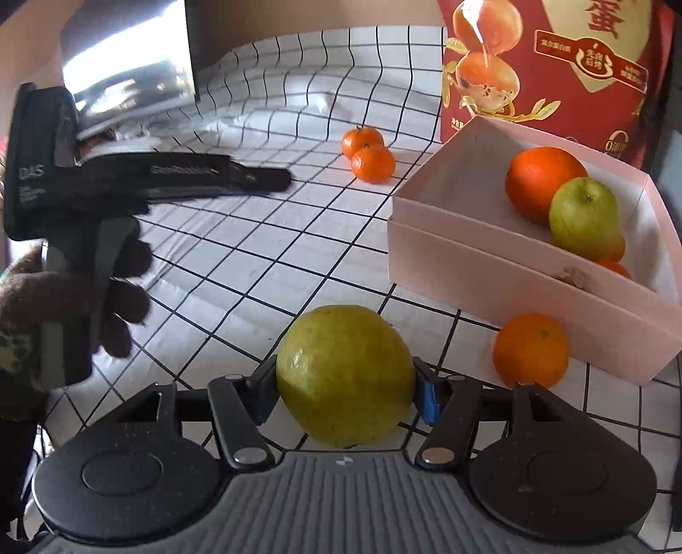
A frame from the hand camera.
<question>gripper aperture needed for the green fruit at <344, 366>?</question>
<answer>4.8 centimeters.</answer>
<question>How far is the green fruit at <344, 366> away from the pink box at <460, 245>?</question>
<answer>9.9 centimeters.</answer>
